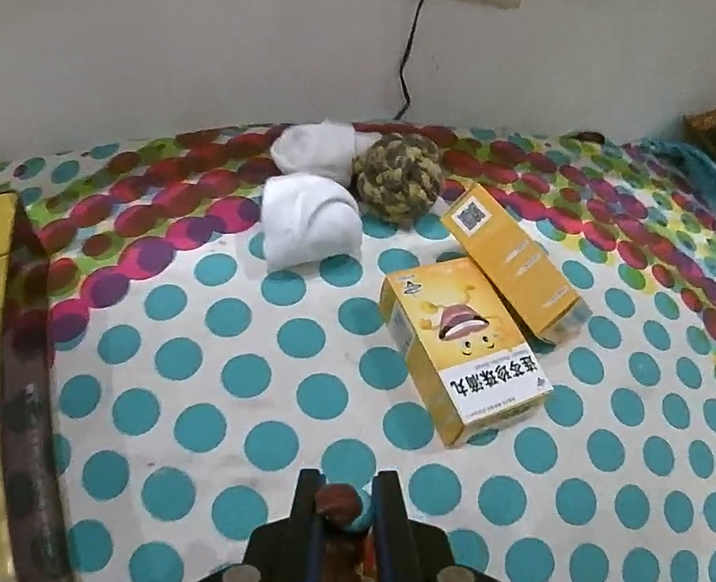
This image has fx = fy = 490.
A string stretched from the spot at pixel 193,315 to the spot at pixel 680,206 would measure 16.8 inches.
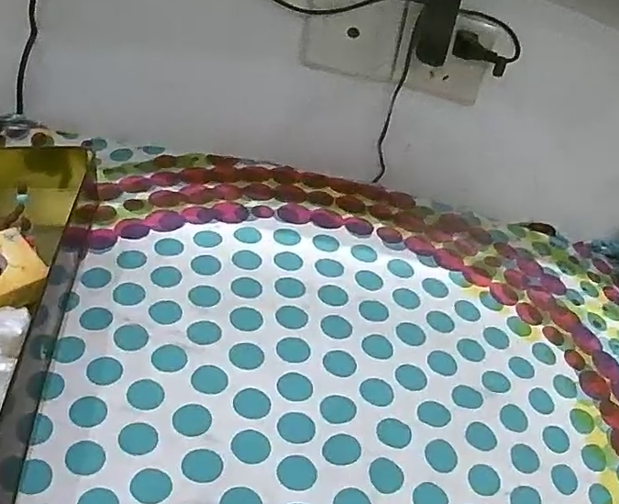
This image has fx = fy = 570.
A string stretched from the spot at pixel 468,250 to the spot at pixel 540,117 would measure 6.3 inches.
